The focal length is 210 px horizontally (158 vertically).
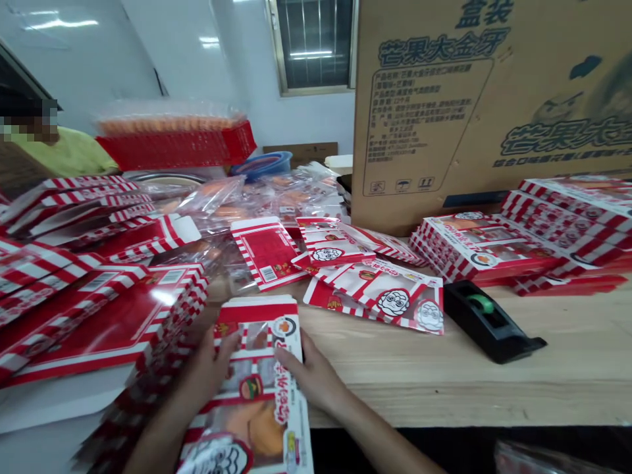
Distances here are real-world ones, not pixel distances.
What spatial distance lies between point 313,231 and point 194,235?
0.877 ft

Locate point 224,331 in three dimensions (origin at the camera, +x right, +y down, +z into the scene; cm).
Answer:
(-13.9, 19.1, 31.2)

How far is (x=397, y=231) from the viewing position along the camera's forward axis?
60.1cm

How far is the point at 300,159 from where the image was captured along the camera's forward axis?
1916mm

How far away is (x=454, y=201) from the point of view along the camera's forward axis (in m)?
0.525

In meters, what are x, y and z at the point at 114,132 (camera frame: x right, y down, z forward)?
(-0.633, -0.435, 0.629)

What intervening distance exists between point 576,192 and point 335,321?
49.1cm

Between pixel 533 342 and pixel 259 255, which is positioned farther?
pixel 259 255

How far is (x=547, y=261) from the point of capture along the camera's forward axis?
0.364 metres

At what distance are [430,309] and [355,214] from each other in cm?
31.7

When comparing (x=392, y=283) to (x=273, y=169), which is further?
(x=273, y=169)

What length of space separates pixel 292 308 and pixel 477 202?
0.559m

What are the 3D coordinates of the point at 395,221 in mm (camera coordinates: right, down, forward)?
(215, -56, 567)

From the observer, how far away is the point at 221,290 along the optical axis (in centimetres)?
48.5

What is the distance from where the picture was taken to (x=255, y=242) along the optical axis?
19.10 inches

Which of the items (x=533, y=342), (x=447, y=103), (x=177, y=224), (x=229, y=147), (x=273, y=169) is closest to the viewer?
(x=533, y=342)

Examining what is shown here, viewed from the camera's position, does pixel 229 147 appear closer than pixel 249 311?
No

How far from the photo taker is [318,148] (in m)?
1.834

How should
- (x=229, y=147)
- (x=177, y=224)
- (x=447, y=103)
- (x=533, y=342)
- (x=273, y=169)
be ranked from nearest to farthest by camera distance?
1. (x=533, y=342)
2. (x=447, y=103)
3. (x=177, y=224)
4. (x=229, y=147)
5. (x=273, y=169)

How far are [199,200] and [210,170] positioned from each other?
335mm

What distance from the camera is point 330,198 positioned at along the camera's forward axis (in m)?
0.747

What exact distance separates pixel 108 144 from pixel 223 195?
0.494 m

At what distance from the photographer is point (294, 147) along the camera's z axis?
1840 mm
